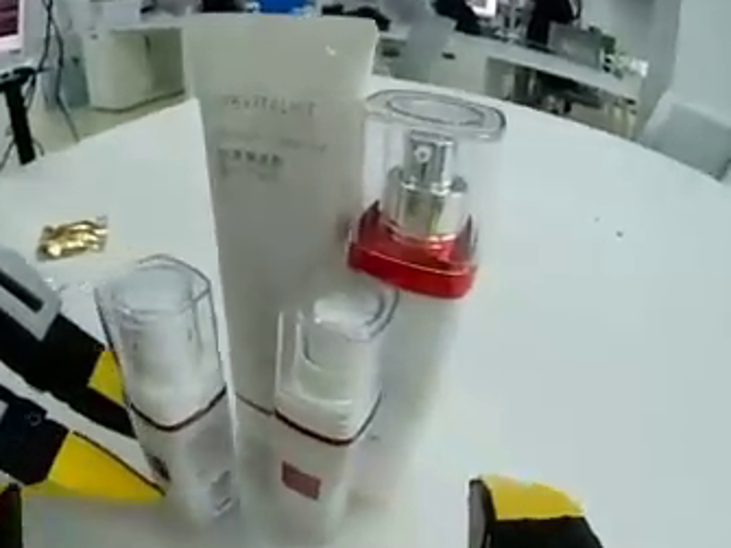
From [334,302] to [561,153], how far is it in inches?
27.53

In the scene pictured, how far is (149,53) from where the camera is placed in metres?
3.159

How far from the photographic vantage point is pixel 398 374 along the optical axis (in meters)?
0.143

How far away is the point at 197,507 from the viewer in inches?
6.14

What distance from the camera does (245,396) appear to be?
19.4 centimetres

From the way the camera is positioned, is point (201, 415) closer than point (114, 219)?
Yes

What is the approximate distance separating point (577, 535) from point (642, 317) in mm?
335

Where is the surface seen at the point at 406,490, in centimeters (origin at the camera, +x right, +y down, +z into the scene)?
(2.4, 10.1, 20.4)

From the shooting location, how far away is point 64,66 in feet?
10.193

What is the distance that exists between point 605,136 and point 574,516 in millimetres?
1001

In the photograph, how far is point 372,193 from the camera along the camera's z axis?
0.136m

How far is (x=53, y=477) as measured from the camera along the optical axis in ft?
0.368

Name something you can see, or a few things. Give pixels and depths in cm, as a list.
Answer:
- pump bottle (422, 282): 12.8 cm
- small gold packet (70, 241): 34.3 cm
- held bottle (173, 394): 11.7 cm
- tube (282, 173): 13.6 cm

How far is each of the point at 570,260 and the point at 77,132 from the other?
10.912ft

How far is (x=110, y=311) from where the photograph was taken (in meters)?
0.105

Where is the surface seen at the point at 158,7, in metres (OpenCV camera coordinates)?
(-1.726, -2.472, 3.395)

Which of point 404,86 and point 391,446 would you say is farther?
point 404,86

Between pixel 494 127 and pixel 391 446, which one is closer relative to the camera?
pixel 494 127
